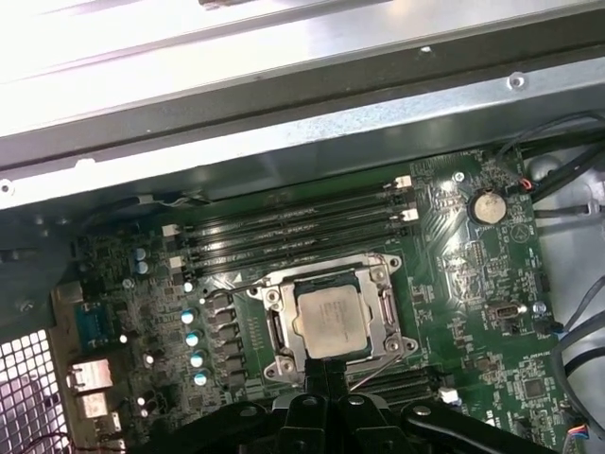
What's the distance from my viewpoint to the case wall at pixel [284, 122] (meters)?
0.098
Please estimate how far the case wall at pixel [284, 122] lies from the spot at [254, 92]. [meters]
0.011
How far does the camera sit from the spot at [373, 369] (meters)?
0.245
